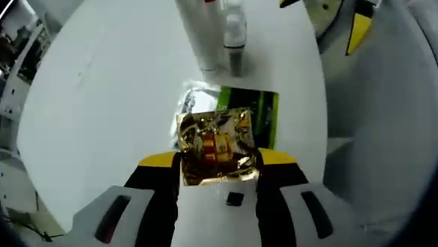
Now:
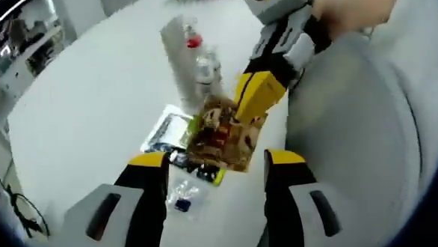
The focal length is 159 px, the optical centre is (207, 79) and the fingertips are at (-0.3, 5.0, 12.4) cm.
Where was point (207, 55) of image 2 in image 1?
[235, 8]
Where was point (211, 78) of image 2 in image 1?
[243, 40]
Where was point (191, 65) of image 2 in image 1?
[212, 24]
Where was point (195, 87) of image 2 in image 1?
[221, 53]
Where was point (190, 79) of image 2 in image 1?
[212, 42]
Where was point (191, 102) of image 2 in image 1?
[216, 71]
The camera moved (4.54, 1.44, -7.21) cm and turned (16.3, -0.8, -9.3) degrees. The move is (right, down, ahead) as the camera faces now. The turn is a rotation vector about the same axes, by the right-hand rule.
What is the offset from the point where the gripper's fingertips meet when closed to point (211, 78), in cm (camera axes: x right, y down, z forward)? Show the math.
Same point in image 1: (243, 40)
Lens distortion: small
Without the rotation = (243, 40) rotated by (-16.3, 0.8, 9.3) degrees = (247, 92)
Disparity in x = 247 - 211 = 36 px
Pixels from centre = 247 - 207 = 40 px
Depth = (focal length · move right - pixels from centre · move ahead) / disparity = (159 · 4.54 - 40 · (-7.21)) / 36 = (721.86 - (-288.4)) / 36 = 1010.26 / 36 = 28.1 cm
Right of the camera ≈ 0.8 cm
Down from the camera ≈ 0.0 cm
From the fingertips = (right, down, depth) - fingertips = (0.8, 0.0, 28.1) - (-0.3, 5.0, 12.4) = (1.1, -5.0, 15.7) cm
If I closed now, would that point be between the fingertips? no
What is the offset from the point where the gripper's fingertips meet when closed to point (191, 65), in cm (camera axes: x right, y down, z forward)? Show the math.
Same point in image 1: (212, 24)
Lens distortion: small
Without the rotation = (212, 24) rotated by (-16.3, 0.8, 9.3) degrees = (219, 73)
Disparity in x = 219 - 191 = 28 px
Pixels from centre = 219 - 207 = 12 px
Depth = (focal length · move right - pixels from centre · move ahead) / disparity = (159 · 4.54 - 12 · (-7.21)) / 28 = (721.86 - (-86.52)) / 28 = 808.38 / 28 = 28.9 cm
Right of the camera = (x - centre x) · depth / focal length = (191 - 207) · 28.9 / 159 = -2.9 cm
Down from the camera = (y - centre y) · depth / focal length = (65 - 79) · 28.9 / 159 = -2.5 cm
From the fingertips = (right, down, depth) - fingertips = (-2.9, -2.5, 28.9) - (-0.3, 5.0, 12.4) = (-2.6, -7.5, 16.5) cm
If I closed now, would that point be between the fingertips? no
